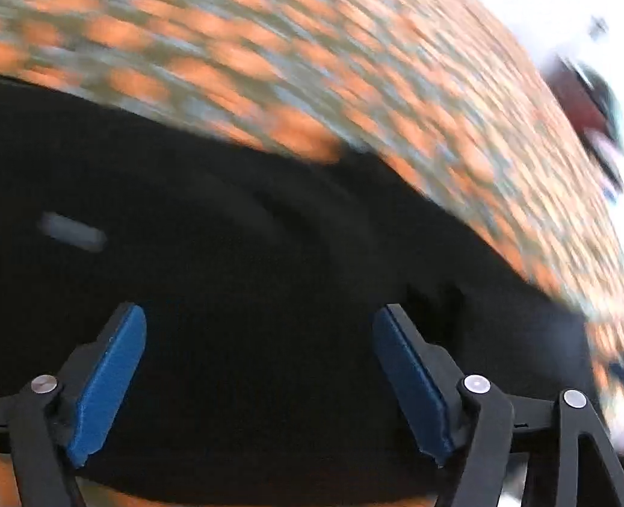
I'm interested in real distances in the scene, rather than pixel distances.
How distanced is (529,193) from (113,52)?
0.557 metres

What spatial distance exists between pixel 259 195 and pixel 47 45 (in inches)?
8.44

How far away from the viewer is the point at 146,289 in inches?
6.61

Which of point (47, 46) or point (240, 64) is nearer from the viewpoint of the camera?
point (47, 46)

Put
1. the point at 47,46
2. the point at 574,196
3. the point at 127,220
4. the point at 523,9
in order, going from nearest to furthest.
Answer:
the point at 127,220, the point at 47,46, the point at 574,196, the point at 523,9

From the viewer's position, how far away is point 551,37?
7.055 feet

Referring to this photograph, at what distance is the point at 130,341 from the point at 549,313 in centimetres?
42.1

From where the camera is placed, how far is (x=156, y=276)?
17.3cm

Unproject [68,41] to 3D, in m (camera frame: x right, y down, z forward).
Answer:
(-0.195, -0.171, 0.218)

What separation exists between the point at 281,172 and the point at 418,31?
0.512 m

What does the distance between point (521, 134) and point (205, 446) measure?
2.251 ft

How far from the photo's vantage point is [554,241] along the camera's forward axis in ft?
1.529

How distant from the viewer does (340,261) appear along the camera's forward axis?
23.7 cm

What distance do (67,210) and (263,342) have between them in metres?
0.124

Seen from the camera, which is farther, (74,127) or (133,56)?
(133,56)

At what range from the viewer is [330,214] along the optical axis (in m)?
0.249

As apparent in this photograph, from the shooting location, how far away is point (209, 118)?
0.816 feet

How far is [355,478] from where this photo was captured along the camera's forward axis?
18.7 cm

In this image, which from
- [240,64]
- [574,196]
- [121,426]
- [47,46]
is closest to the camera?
[121,426]

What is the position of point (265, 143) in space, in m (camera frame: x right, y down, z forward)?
(-0.034, -0.081, 0.265)

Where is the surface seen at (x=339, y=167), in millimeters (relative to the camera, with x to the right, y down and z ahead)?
(22, -67, 285)

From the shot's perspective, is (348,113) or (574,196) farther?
(574,196)

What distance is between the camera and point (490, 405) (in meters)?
0.068
